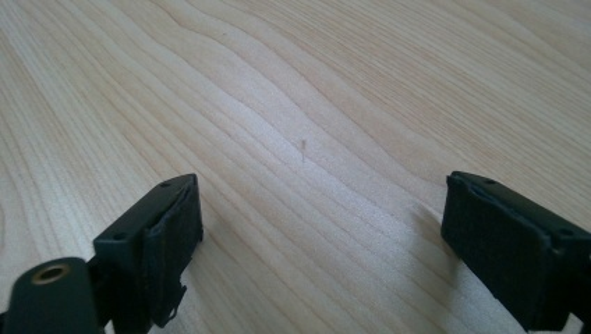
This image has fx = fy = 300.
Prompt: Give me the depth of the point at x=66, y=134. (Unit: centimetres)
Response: I'd estimate 12.4 centimetres.

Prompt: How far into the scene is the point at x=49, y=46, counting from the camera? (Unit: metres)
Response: 0.147 metres from the camera.

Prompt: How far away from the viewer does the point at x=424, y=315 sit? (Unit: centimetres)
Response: Somewhere near 9.6 centimetres.

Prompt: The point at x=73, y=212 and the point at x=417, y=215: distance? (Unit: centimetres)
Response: They're about 12.5 centimetres apart.

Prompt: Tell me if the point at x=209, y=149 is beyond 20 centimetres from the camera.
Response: no

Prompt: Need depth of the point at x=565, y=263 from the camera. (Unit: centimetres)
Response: Close to 5.7 centimetres.

